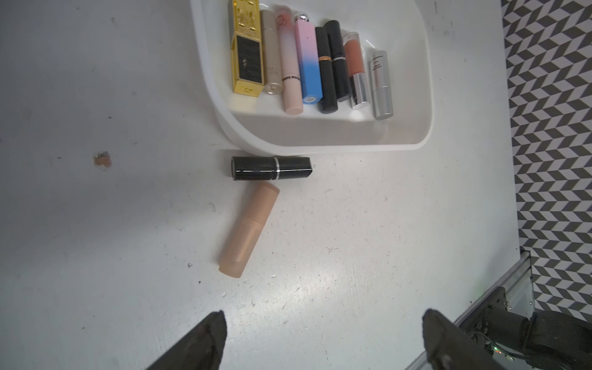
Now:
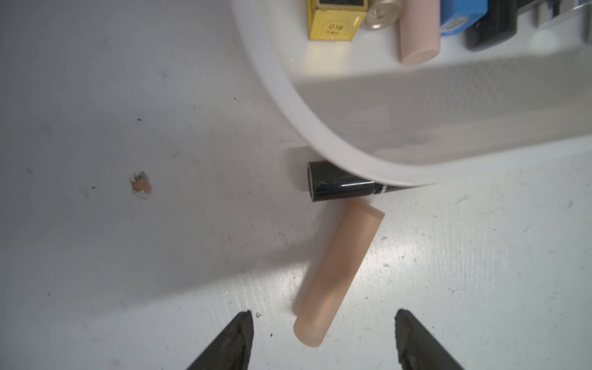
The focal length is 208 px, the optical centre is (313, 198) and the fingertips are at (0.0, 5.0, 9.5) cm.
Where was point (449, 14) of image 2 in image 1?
[306, 94]
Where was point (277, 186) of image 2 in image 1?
[209, 172]
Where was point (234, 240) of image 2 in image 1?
[174, 206]
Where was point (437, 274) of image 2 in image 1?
[318, 237]
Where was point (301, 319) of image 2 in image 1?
[224, 262]
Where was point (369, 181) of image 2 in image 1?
[270, 170]
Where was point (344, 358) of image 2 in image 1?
[258, 301]
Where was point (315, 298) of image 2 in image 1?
[236, 243]
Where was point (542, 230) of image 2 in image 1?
[374, 213]
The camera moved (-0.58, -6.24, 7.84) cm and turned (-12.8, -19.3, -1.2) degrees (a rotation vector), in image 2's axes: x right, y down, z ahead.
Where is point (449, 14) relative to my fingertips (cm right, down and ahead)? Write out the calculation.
Match in image 1: (306, 94)
Lens distortion: small
Without the rotation = (306, 94) rotated by (12.8, 19.3, 1.2) degrees = (387, 20)
Disparity in x = 387 − 449 = -62 px
Pixels from centre = 387 − 313 = 74 px
Depth = (focal length × move right − pixels from centre × move ahead) ÷ disparity = (208 × (-0.58) − 74 × 7.84) ÷ (-62) = (-120.64 − 580.16) ÷ (-62) = -700.8 ÷ (-62) = 11.3 cm
Right of the camera ≈ 7.3 cm
Down from the camera ≈ -9.5 cm
From the fingertips = (right, down, depth) − fingertips = (7.3, -9.5, 11.3) − (0.0, 5.0, 9.5) = (7.3, -14.5, 1.8) cm
Between the fingers? no
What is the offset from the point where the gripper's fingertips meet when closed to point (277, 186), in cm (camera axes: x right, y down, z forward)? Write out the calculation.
Match in image 1: (209, 172)
Lens distortion: small
Without the rotation = (209, 172) rotated by (12.8, 19.3, 1.2) degrees = (285, 126)
Disparity in y = 126 − 186 = -60 px
Pixels from centre = 126 − 198 = -72 px
Depth = (focal length × move down − pixels from centre × move ahead) ÷ disparity = (208 × (-6.24) − (-72) × 7.84) ÷ (-60) = (-1297.92 − (-564.48)) ÷ (-60) = -733.44 ÷ (-60) = 12.2 cm
Right of the camera = (x − centre x) × depth ÷ focal length = (277 − 313) × 12.2 ÷ 208 = -2.1 cm
Down from the camera = (y − centre y) × depth ÷ focal length = (186 − 198) × 12.2 ÷ 208 = -0.7 cm
From the fingertips = (right, down, depth) − fingertips = (-2.1, -0.7, 12.2) − (0.0, 5.0, 9.5) = (-2.1, -5.7, 2.7) cm
Between the fingers? no
